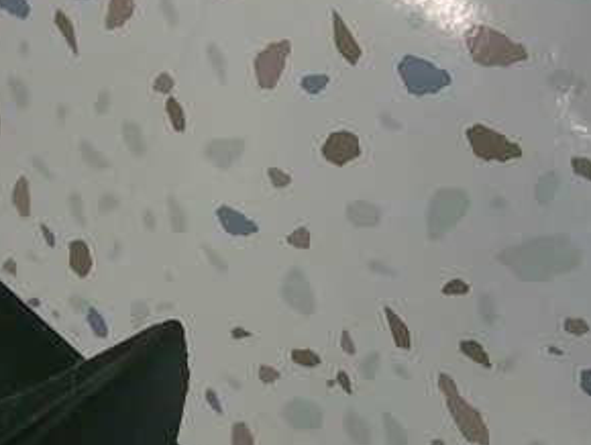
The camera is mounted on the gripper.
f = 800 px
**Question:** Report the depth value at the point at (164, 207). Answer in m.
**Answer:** 0.35 m.

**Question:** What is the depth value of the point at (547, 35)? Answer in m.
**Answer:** Somewhere near 0.23 m.

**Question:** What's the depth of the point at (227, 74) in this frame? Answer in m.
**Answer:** 0.31 m.

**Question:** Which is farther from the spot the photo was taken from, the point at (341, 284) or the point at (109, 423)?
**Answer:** The point at (341, 284) is farther.

